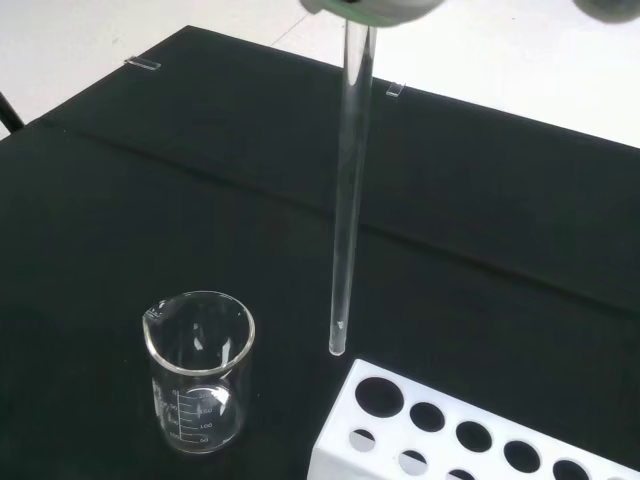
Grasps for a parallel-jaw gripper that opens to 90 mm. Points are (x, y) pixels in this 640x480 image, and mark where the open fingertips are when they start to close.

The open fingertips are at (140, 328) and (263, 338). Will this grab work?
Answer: Yes

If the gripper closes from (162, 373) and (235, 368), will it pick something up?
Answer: No

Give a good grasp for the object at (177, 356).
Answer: [[127, 363], [267, 353]]

